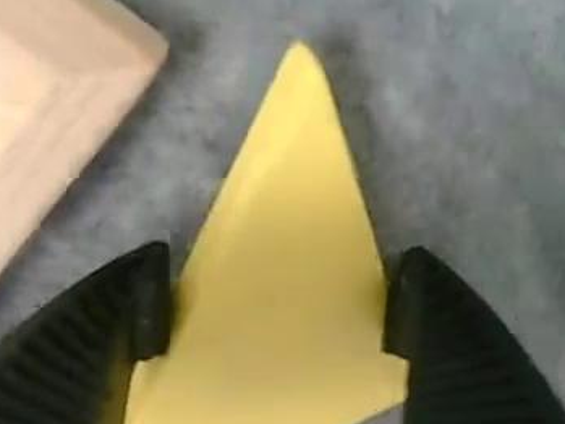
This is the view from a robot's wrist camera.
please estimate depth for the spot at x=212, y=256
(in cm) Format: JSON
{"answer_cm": 11.2}
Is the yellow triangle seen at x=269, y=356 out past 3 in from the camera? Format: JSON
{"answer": true}
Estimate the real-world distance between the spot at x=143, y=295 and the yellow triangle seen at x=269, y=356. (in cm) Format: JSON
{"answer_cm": 2.6}
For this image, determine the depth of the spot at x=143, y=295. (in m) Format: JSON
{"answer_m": 0.110}
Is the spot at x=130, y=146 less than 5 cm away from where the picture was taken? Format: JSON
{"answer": false}
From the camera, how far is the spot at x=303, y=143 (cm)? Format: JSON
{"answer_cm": 10.2}
